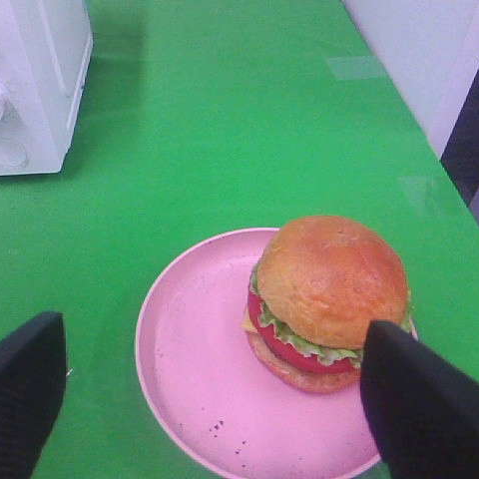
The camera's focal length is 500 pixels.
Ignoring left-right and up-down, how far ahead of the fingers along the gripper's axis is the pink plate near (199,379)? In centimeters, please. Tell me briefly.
19.4 cm along the approach axis.
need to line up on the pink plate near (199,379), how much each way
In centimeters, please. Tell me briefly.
That's 1.0 cm to the left and 16.2 cm down.
